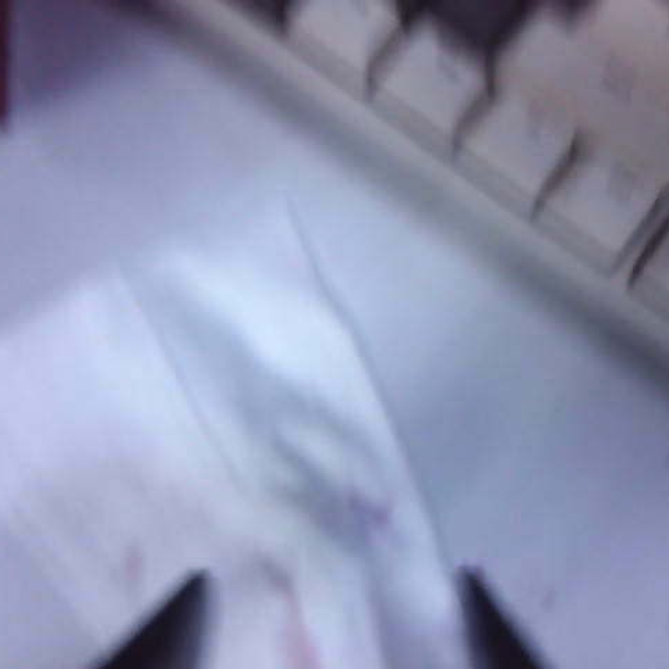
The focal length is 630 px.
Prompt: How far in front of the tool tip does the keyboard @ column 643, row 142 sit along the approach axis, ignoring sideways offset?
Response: About 9.1 centimeters.

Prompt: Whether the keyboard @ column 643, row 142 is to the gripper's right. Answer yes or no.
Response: Yes.

